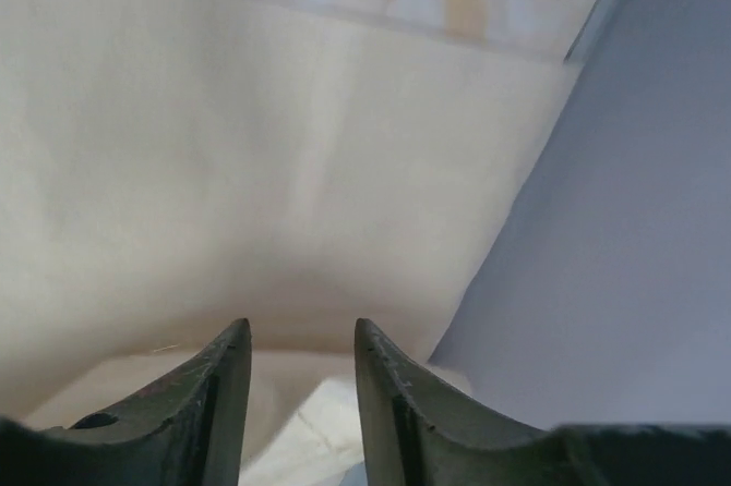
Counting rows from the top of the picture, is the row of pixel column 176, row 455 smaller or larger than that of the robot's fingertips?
The row number is larger for pixel column 176, row 455.
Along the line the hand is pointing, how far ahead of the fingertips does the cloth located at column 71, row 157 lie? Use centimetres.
The cloth located at column 71, row 157 is 4.6cm ahead.
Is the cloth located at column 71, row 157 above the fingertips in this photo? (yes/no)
Yes.
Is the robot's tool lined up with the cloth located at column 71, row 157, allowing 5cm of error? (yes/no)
no
